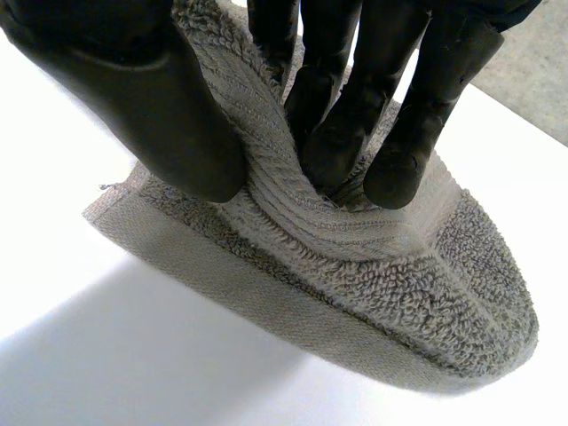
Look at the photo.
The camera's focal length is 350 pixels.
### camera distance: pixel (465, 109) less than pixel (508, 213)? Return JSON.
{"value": false}

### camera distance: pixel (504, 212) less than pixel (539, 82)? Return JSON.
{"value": true}

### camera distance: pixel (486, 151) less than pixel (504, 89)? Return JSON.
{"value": true}

